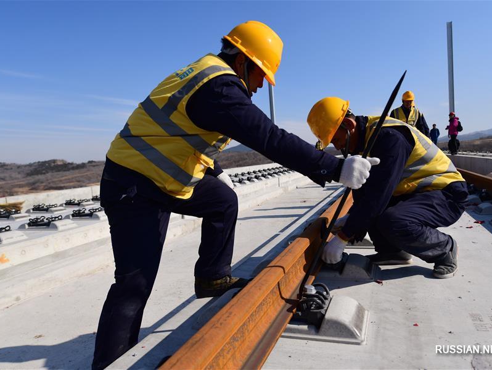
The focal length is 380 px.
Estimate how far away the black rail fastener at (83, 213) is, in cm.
564.1
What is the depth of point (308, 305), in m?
2.250
